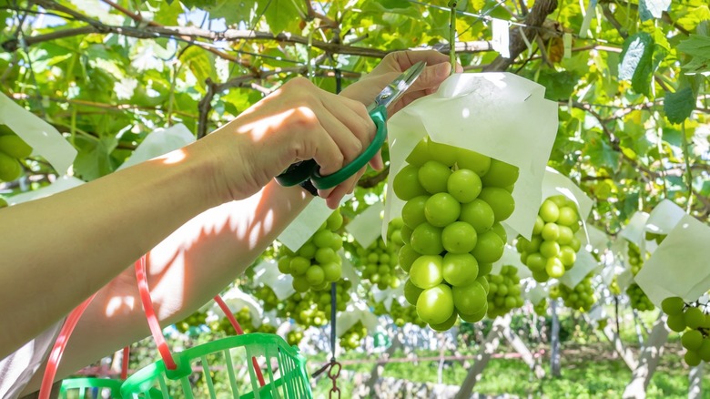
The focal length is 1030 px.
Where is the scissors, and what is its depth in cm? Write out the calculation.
Position in the image: (369, 152)
Opposite edges: (281, 185), (425, 65)
Apparent span = √((425 − 281)² + (185 − 65)²) = 187 px
Real span ≈ 16.9 cm
Distance = focal length × real span / apparent span = 1030 × 16.9 / 187 = 93.1 cm
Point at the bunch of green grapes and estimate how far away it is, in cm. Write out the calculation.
Position in the image: (452, 229)
Opposite edges: (445, 329), (458, 148)
Apparent span = √((458 − 445)² + (329 − 148)²) = 181 px
Real span ≈ 17.6 cm
Distance = focal length × real span / apparent span = 1030 × 17.6 / 181 = 100.2 cm
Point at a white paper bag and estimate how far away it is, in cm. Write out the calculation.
Position in the image: (482, 131)
Opposite edges: (388, 122), (553, 140)
Apparent span = √((553 − 388)² + (140 − 122)²) = 166 px
Real span ≈ 15.9 cm
Distance = focal length × real span / apparent span = 1030 × 15.9 / 166 = 98.7 cm
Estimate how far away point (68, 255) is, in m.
0.754
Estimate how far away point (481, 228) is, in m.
0.999
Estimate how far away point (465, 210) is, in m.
1.001
